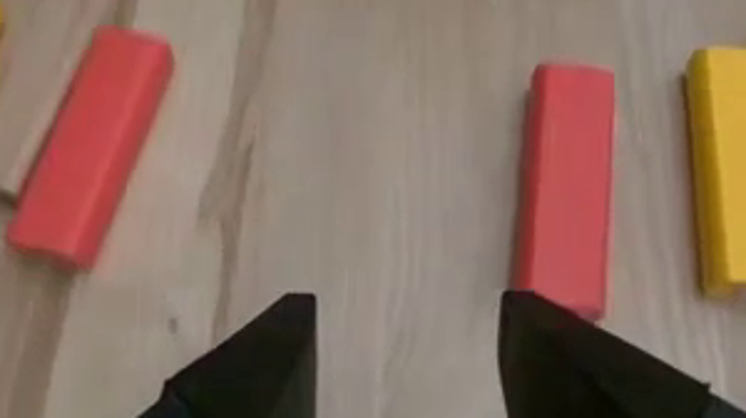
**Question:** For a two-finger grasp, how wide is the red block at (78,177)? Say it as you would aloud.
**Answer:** one inch

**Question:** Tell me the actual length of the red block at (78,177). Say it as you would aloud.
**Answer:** three inches

